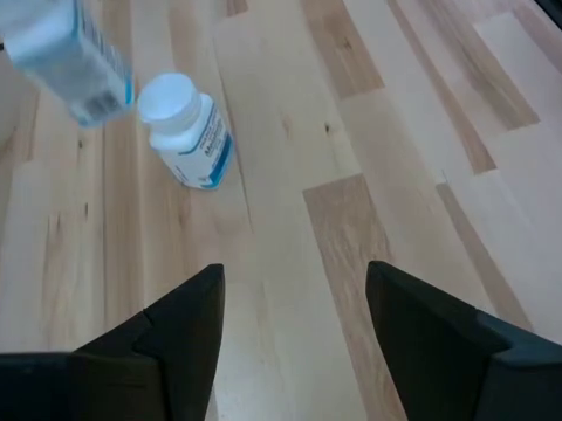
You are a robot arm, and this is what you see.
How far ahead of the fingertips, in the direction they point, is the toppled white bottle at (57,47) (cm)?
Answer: About 10.1 cm, forward only.
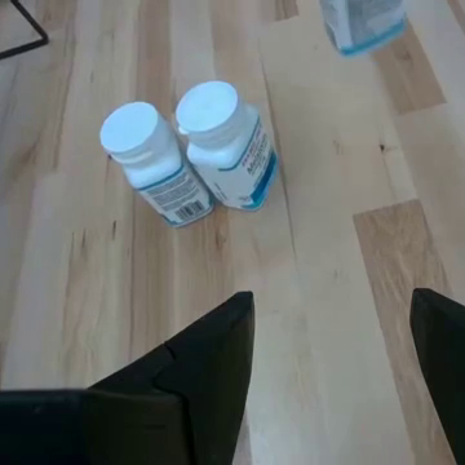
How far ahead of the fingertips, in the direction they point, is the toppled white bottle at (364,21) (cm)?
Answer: About 19.1 cm, forward only.
